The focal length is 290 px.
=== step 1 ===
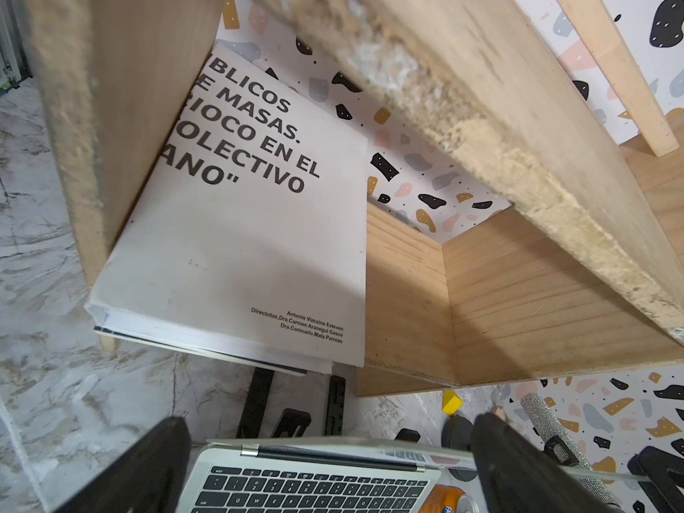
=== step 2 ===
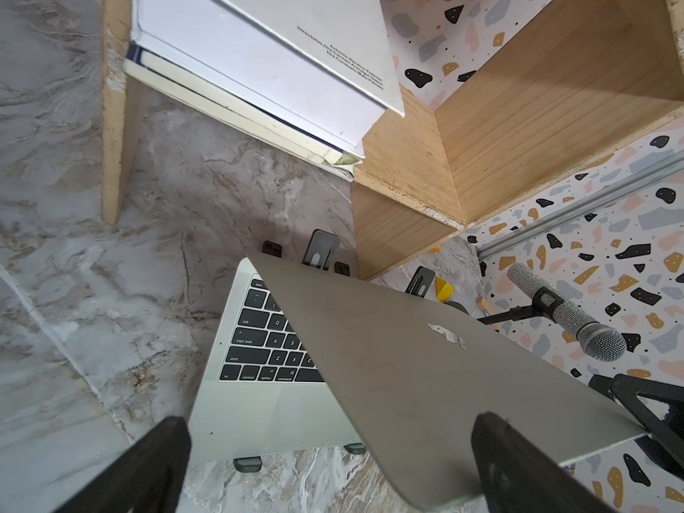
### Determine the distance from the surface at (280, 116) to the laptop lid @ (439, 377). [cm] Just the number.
17.8

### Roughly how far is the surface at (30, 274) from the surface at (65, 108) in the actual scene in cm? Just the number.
19.8

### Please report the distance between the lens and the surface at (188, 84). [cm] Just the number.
16.8

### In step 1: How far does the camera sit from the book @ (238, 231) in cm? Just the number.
17.8

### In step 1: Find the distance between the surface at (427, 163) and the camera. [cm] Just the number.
46.2

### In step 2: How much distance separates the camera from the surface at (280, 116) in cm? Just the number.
19.0

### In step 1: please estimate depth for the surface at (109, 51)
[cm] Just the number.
7.8

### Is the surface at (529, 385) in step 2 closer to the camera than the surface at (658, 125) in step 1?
yes

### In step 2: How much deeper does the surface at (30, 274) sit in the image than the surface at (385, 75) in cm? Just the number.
6.0

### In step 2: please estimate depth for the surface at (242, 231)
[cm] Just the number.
41.9

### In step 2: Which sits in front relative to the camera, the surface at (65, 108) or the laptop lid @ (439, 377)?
laptop lid @ (439, 377)

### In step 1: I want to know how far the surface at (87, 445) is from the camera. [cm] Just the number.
29.8

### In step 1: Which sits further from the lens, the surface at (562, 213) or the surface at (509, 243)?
surface at (509, 243)

